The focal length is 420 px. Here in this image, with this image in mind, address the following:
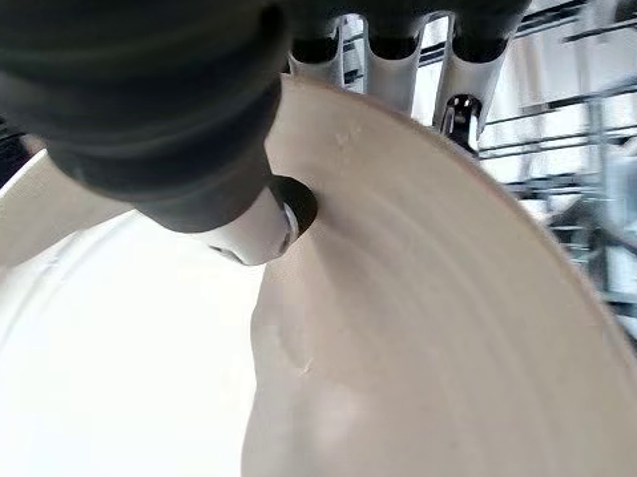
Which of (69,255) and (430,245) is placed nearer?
(430,245)

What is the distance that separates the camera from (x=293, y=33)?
105mm

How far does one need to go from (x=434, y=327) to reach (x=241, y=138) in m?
0.076

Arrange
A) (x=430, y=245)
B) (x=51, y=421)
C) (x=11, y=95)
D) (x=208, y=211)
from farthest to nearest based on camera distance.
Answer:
(x=51, y=421)
(x=430, y=245)
(x=208, y=211)
(x=11, y=95)

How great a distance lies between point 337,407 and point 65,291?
0.362ft

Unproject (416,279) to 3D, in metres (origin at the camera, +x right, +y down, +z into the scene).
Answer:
(0.026, 0.011, 0.112)

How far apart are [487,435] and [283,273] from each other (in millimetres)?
77

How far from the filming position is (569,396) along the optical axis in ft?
0.285

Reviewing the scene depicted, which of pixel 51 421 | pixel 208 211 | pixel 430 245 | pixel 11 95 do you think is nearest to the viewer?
pixel 11 95

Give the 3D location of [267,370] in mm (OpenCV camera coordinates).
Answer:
(-18, 47, 152)

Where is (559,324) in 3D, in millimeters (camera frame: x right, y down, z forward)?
(51, 18, 87)

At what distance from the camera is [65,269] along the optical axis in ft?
0.528

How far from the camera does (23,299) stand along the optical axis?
157mm

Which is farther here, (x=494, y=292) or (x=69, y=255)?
(x=69, y=255)

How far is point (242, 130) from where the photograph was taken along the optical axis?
63mm

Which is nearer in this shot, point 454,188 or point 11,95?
point 11,95

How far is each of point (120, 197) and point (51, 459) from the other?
0.436ft

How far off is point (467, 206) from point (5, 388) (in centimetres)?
16.9

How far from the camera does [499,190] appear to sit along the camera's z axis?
0.090m

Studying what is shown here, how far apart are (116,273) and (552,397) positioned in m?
0.149

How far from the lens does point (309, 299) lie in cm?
14.0

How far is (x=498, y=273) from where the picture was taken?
9.5 centimetres

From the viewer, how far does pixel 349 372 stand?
134 millimetres
